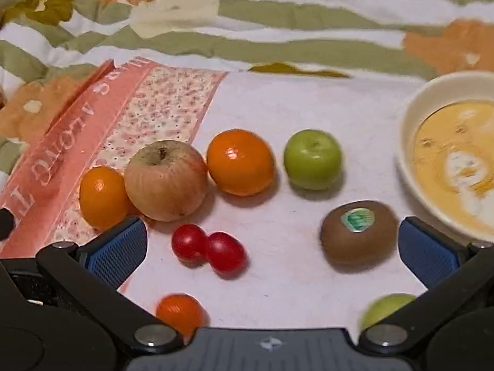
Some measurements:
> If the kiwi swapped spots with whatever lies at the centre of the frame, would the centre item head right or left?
Right
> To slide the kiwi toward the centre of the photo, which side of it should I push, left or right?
Right
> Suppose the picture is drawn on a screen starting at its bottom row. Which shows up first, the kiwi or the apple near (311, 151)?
The kiwi
